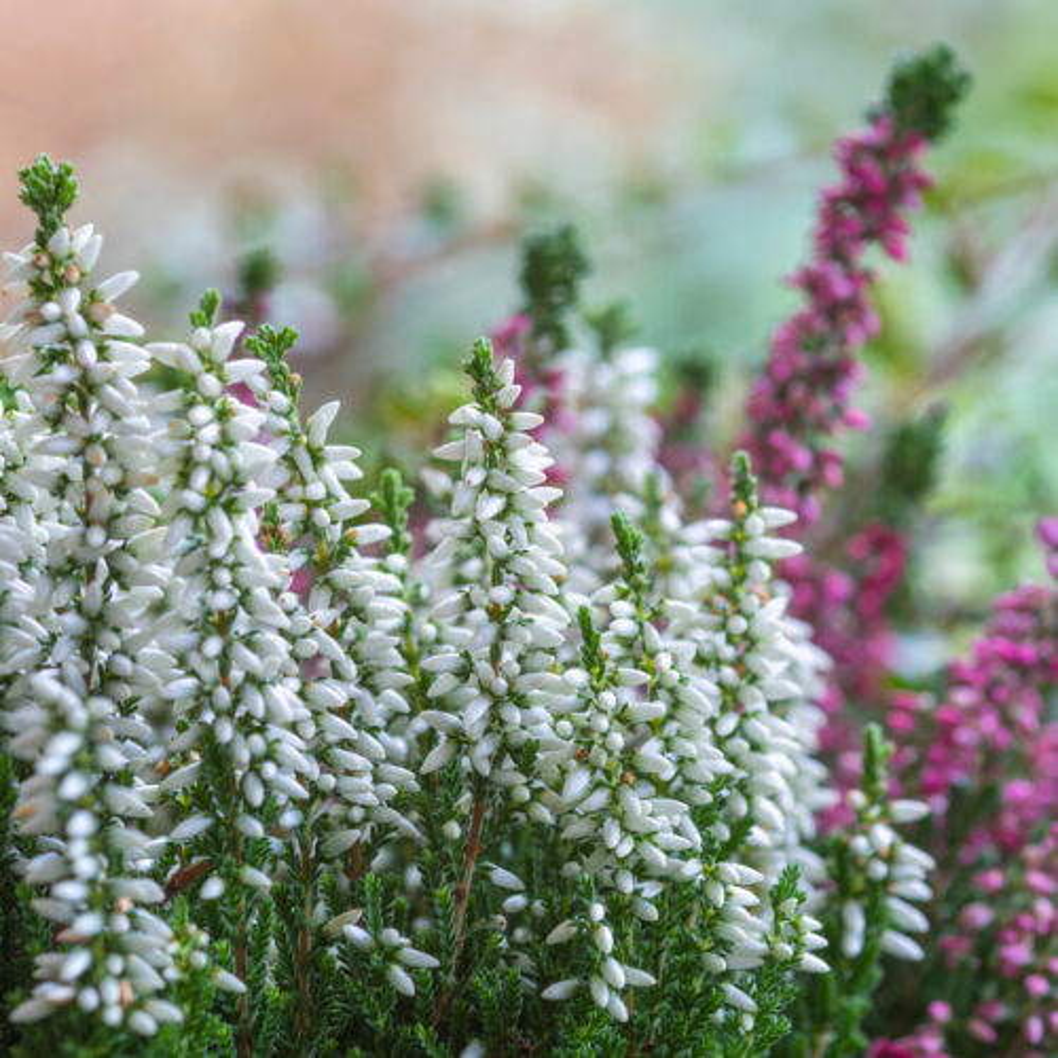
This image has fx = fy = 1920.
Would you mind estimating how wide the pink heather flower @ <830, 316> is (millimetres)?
My estimate is 15 millimeters.
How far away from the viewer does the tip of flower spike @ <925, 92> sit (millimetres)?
353 millimeters.
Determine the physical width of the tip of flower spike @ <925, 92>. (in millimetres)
Just about 13 millimeters.
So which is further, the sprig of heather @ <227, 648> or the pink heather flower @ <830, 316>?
The pink heather flower is further away.
